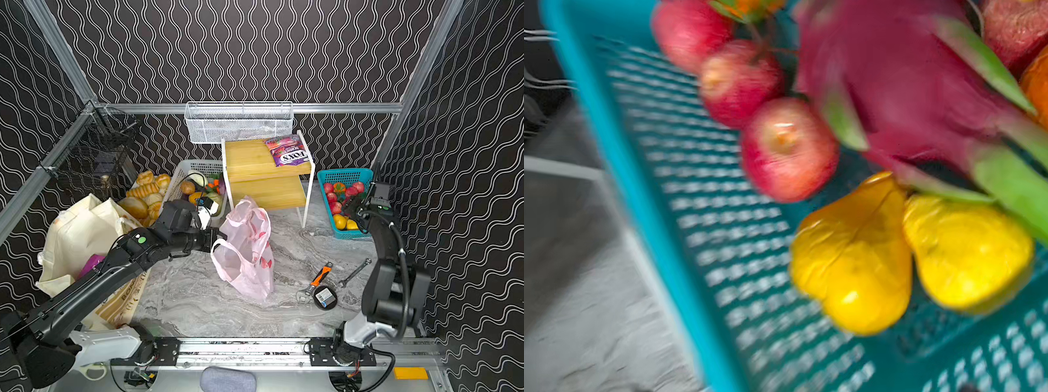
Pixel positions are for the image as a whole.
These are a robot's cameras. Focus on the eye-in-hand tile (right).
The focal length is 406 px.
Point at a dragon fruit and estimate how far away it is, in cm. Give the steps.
Location: (895, 76)
Edges: (891, 171), (1015, 80)
Span in the image = sqrt((1015 - 891)^2 + (171 - 80)^2) = 154 px
True span ≈ 6.6 cm
Distance = focal length * true span / span in the image = 406 * 6.6 / 154 = 17.4 cm
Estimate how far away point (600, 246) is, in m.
0.36
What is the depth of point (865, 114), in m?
0.19
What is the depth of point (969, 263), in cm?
18.5
